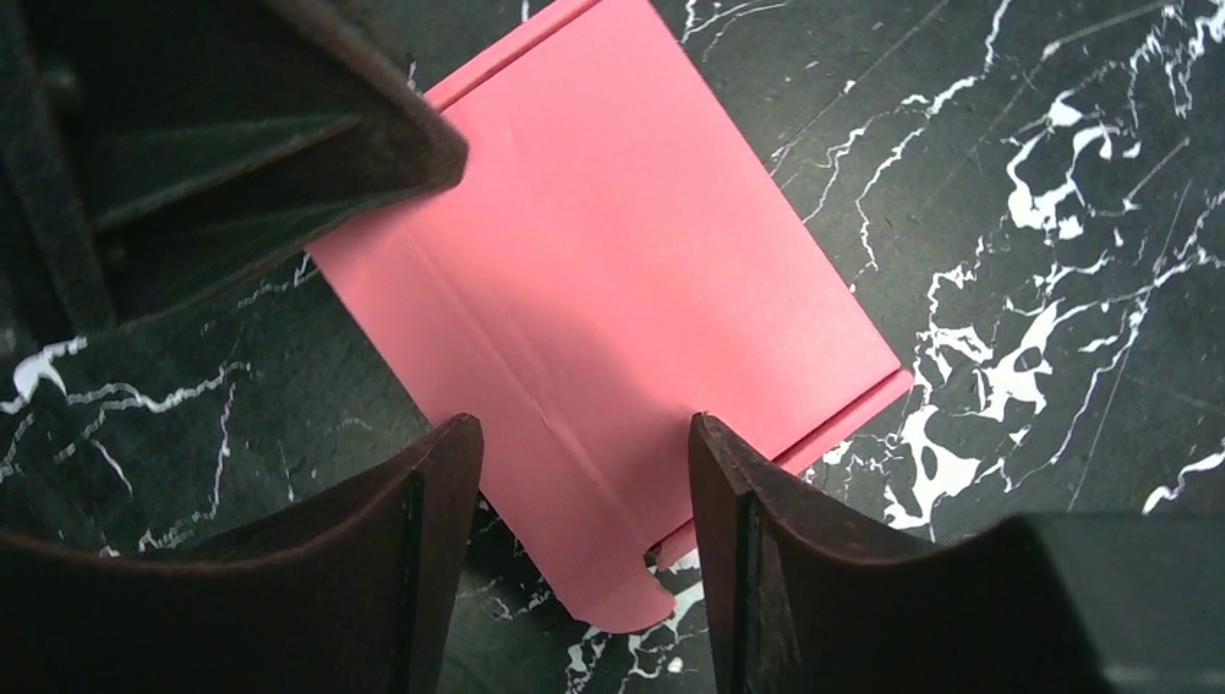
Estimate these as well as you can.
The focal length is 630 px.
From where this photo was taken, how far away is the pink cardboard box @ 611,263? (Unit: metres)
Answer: 0.154 metres.
